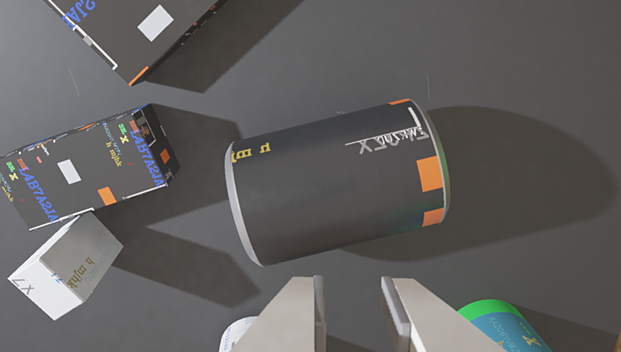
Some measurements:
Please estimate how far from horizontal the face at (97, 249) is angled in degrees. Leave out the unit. 90
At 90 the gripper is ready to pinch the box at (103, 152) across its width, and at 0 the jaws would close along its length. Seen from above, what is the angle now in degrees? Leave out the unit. 18
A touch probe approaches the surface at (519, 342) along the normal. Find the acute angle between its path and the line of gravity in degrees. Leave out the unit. 90
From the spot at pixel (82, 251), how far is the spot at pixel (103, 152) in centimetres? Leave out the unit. 6.5
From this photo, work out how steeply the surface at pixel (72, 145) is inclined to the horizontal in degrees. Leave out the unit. 0
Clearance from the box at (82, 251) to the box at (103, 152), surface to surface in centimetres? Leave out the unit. 0.8
